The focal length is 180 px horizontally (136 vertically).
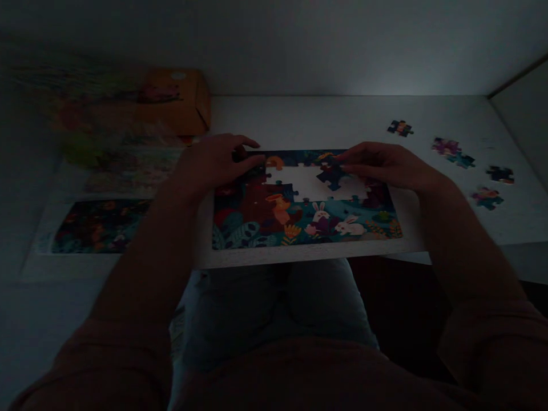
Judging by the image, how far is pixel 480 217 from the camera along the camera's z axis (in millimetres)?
286

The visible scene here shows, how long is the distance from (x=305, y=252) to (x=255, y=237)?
8.6 centimetres

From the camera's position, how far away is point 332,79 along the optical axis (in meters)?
0.38

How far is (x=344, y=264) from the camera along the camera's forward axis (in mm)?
419

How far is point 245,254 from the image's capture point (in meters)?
0.28

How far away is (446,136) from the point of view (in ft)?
1.09

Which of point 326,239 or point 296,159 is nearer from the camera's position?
point 326,239

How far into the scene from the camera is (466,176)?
12.10 inches

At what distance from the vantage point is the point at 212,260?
28.1 cm

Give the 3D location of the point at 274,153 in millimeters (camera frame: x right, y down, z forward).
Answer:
(1, -130, 333)

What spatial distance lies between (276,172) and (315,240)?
17.1 centimetres

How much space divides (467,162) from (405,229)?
237 mm

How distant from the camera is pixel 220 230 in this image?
29.3 centimetres

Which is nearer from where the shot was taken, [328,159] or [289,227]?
[289,227]

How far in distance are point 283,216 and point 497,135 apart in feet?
1.71

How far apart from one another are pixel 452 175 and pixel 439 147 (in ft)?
0.27

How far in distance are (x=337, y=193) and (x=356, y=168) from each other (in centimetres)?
6.3

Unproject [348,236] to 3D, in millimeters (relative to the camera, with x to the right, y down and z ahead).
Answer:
(124, 68, 280)

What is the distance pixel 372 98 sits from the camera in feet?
1.20

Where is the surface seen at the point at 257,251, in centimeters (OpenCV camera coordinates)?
(-2.4, 9.4, 28.2)
